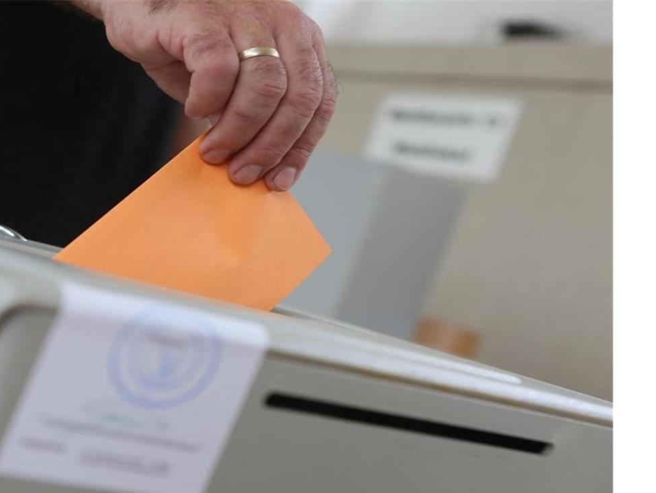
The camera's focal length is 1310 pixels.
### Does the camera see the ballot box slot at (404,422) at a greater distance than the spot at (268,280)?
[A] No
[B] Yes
[A] No

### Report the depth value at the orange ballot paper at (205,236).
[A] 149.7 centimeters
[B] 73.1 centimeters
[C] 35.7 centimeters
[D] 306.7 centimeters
[B] 73.1 centimeters

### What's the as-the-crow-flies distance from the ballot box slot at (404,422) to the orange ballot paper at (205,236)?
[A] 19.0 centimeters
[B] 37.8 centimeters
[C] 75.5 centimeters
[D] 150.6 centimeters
[A] 19.0 centimeters

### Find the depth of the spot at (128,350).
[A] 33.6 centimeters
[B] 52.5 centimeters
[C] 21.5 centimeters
[B] 52.5 centimeters

